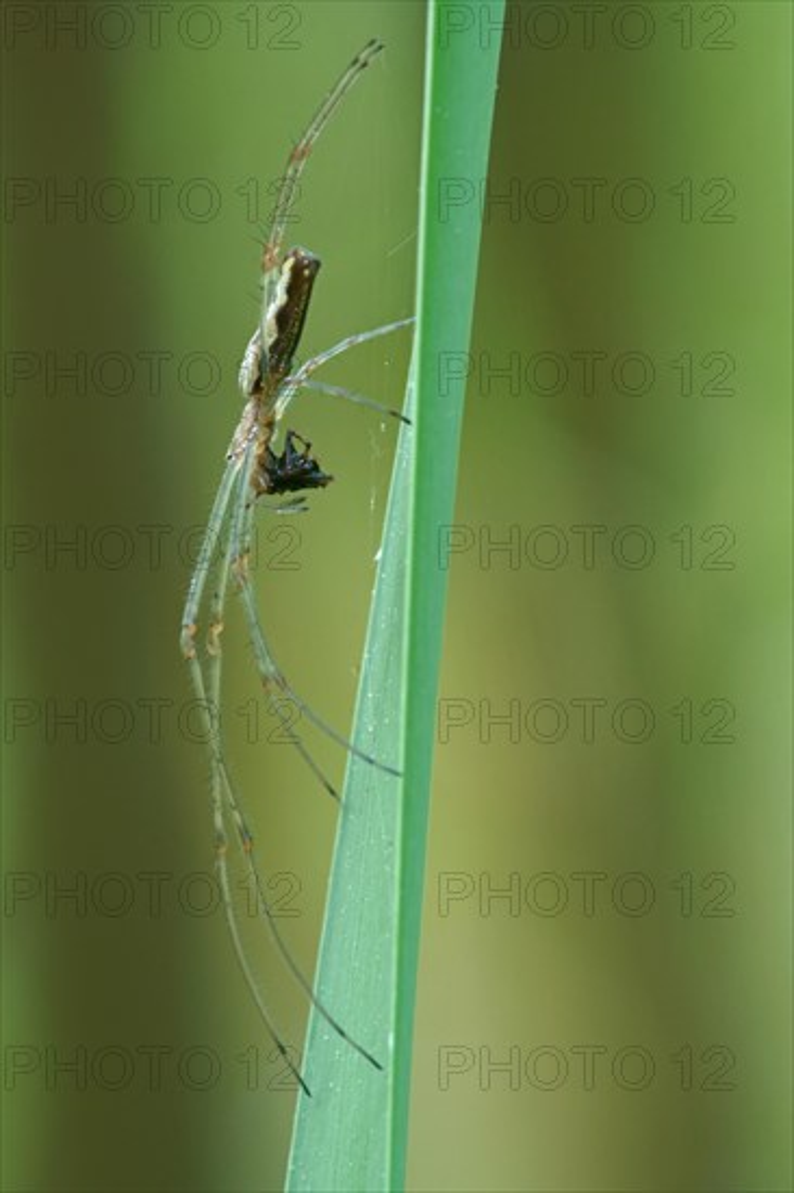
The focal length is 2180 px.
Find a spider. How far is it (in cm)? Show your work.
Location: (233, 534)
Edges: (293, 1072), (363, 48)
Span in pixels = √((363 - 293)² + (1072 - 48)²) = 1026 px
Physical span ≈ 5.6 cm
Depth = focal length × physical span / span in pixels = 2180 × 5.6 / 1026 = 11.9 cm
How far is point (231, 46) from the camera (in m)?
0.125
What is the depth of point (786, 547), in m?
0.124
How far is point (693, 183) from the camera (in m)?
0.123
